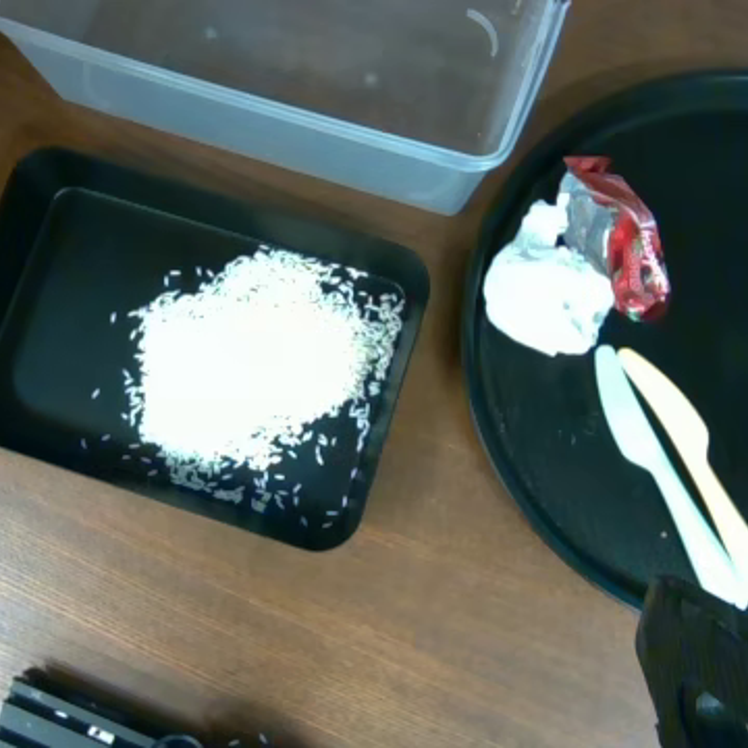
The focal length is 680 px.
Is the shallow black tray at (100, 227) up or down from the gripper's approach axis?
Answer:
You'd move down.
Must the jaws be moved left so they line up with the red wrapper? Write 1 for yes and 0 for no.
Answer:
0
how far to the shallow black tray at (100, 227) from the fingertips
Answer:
That's about 40 centimetres.
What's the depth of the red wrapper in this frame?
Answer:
40 centimetres.
